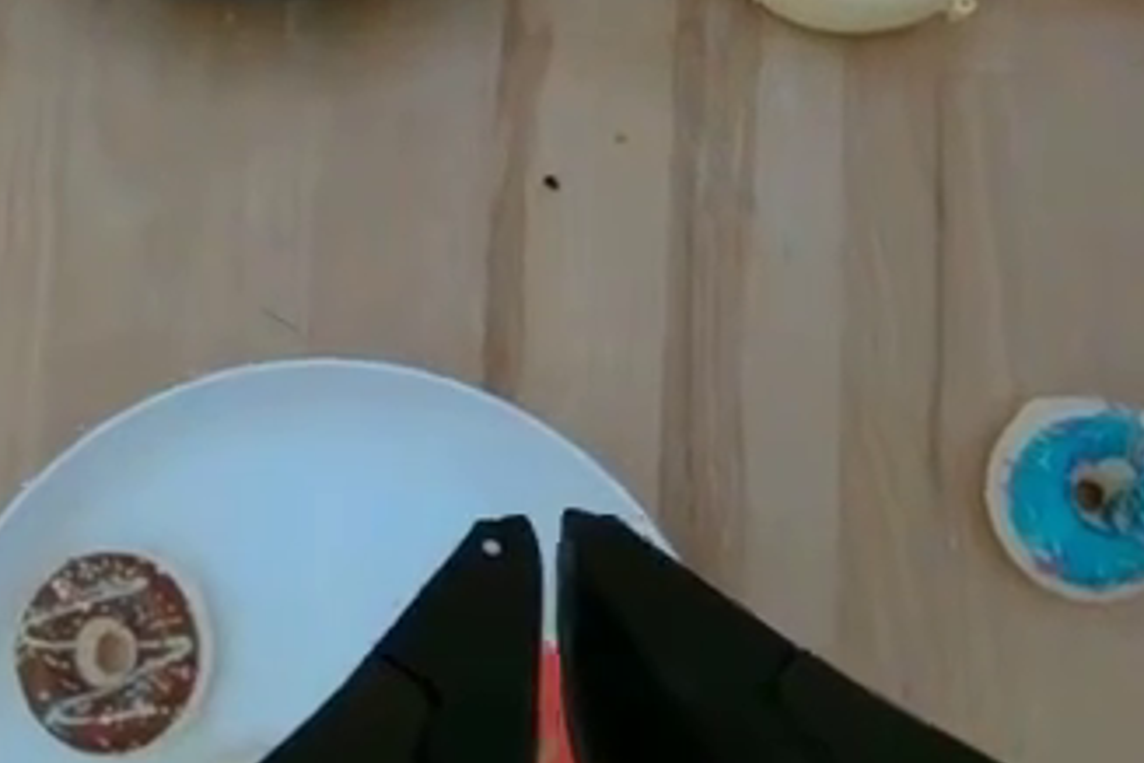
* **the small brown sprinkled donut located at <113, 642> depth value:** 27.1 cm.
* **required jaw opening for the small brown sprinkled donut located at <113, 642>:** 4.6 cm.
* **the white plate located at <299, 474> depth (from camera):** 28.7 cm.
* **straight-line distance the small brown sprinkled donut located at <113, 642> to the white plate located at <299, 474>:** 6.0 cm.
